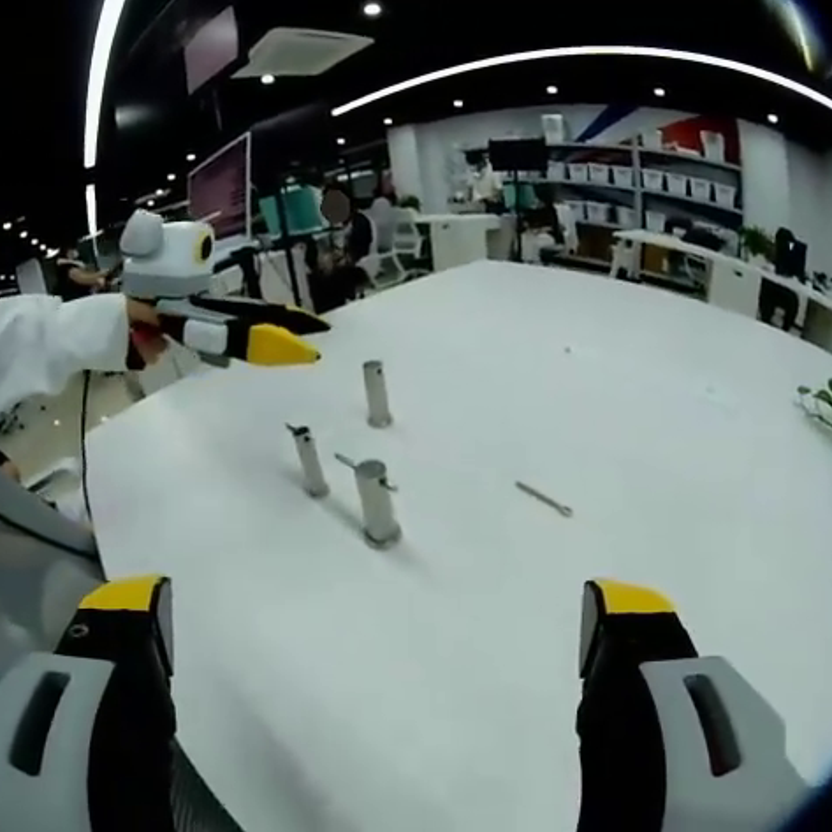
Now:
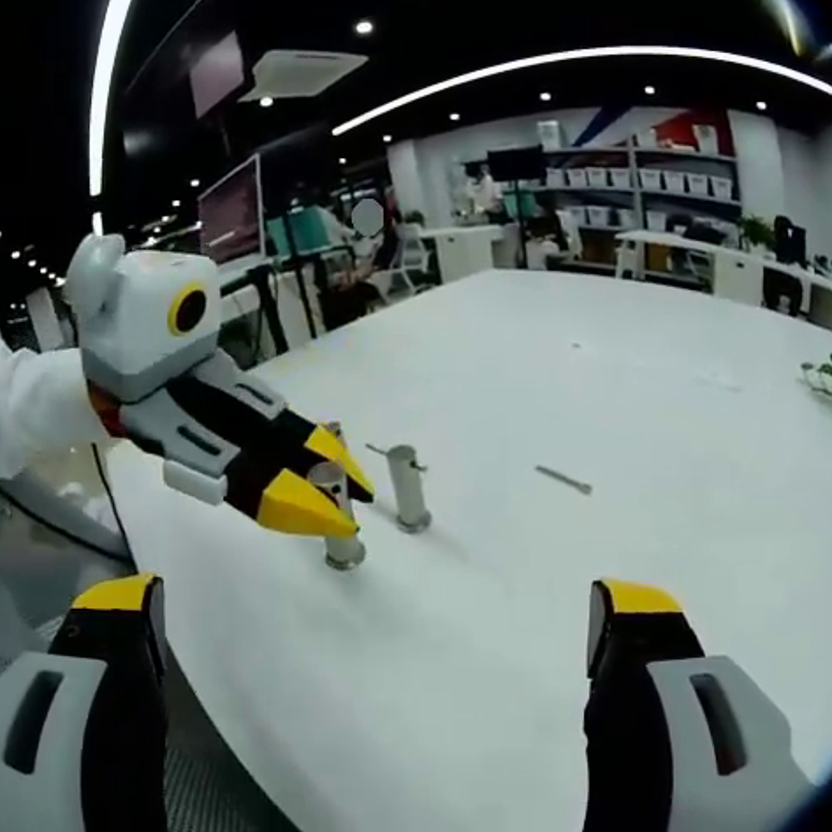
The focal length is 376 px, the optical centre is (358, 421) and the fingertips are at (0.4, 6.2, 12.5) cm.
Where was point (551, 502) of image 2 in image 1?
[528, 523]
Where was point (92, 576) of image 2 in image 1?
[61, 576]
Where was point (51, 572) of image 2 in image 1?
[20, 574]
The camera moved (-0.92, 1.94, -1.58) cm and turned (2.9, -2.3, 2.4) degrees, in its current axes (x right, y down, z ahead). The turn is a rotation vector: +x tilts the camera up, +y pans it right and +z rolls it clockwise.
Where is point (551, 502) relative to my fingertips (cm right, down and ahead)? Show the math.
Same point in image 1: (528, 523)
Lens distortion: significant, but it mostly cancels in the depth
Corrected for the turn = (528, 523) rotated by (-2.9, 2.3, -2.4) degrees = (554, 538)
Parallax in y = 538 - 502 = 36 px
Pixels from centre = 538 - 421 = 117 px
Depth = (focal length · move down - pixels from centre · move ahead) / parallax = (376 · 1.94 - 117 · (-1.58)) / 36 = (729.44 - (-184.86)) / 36 = 914.3 / 36 = 25.4 cm
Right of the camera ≈ 14.6 cm
Down from the camera ≈ 6.1 cm
Offset = (right, down, depth) - fingertips = (14.6, 6.1, 25.4) - (0.4, 6.2, 12.5) = (14.2, -0.1, 12.9) cm
Between the fingers? no
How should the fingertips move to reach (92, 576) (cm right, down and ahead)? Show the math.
Same point in image 1: (61, 576)
Lens distortion: too large to triangulate
Depth by eye ≈ 24.1 cm
Right of the camera ≈ -22.8 cm
Down from the camera ≈ 13.2 cm
Offset = (right, down, depth) - fingertips = (-22.8, 13.2, 24.1) - (0.4, 6.2, 12.5) = (-23.2, 7.0, 11.6) cm
Between the fingers? no
